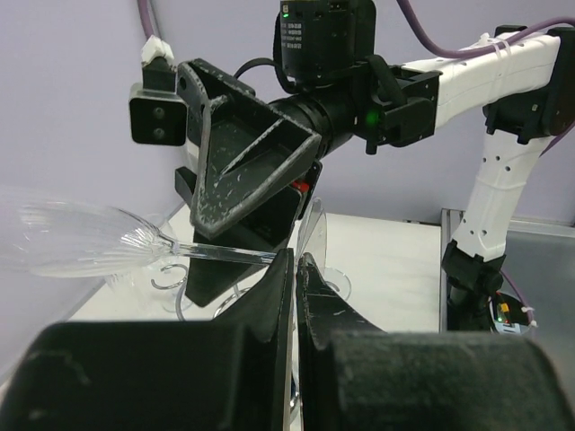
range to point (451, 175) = 83.8 cm.
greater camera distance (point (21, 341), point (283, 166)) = Point (21, 341).
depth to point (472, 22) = 64.9 cm.
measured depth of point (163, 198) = 99.3 cm.
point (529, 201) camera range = 81.0 cm.
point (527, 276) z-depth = 69.5 cm.
